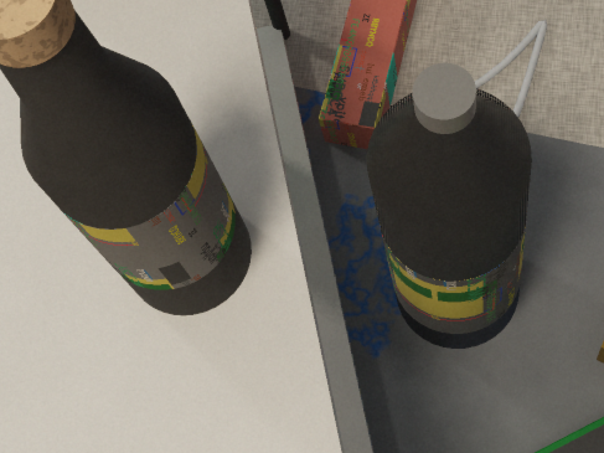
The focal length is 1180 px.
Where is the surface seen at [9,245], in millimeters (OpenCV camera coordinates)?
(-140, 9, 577)

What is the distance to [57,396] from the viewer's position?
1.794 ft

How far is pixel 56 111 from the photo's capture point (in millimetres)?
385

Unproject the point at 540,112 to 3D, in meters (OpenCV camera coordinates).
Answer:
(0.179, -0.086, 0.882)

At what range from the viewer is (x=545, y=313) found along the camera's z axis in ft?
2.71

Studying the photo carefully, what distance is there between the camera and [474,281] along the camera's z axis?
0.69 meters

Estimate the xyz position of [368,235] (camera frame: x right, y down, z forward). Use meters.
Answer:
(0.049, 0.006, 0.867)

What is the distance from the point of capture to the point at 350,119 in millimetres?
856

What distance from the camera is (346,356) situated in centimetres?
82.0

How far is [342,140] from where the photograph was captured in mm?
887

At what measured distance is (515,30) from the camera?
0.91 metres

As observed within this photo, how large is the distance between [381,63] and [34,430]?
0.43 meters

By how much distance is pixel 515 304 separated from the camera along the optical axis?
0.81m
